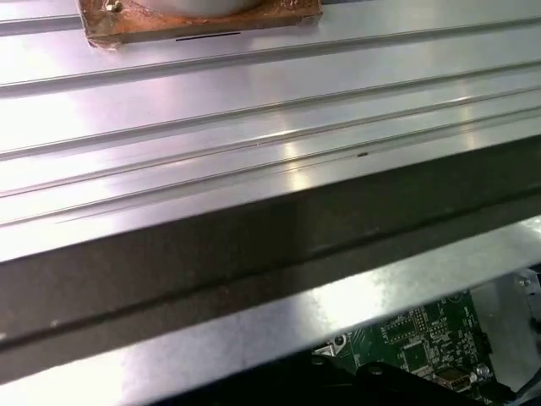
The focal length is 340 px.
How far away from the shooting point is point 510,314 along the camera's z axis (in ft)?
0.78

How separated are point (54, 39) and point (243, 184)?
0.14 metres

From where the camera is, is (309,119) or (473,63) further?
(473,63)

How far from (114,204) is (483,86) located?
0.963 ft

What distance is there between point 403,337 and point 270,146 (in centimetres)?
14.6

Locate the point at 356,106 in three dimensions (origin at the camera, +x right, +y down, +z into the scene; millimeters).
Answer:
(64, -73, 244)

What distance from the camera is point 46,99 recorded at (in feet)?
0.65

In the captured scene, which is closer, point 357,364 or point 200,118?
point 357,364

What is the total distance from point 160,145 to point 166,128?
0.037ft

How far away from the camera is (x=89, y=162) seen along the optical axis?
19.8 centimetres

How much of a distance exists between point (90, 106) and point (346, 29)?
186mm

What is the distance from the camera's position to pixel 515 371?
23.0cm

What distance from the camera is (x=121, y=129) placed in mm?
205

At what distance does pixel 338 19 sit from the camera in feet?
0.81

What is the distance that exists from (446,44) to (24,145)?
31.0cm

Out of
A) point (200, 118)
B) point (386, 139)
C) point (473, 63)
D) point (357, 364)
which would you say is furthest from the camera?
point (473, 63)

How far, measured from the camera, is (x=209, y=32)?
223mm

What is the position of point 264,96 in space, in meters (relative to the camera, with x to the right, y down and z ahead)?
(-0.003, -0.075, 0.231)

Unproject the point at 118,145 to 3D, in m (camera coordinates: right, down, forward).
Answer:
(-0.092, -0.037, 0.204)

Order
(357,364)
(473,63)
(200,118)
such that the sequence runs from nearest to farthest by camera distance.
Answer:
(357,364), (200,118), (473,63)

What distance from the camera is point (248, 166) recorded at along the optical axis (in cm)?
22.0

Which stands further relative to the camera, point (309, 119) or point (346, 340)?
point (309, 119)

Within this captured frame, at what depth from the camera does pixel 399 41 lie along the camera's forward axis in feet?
0.84
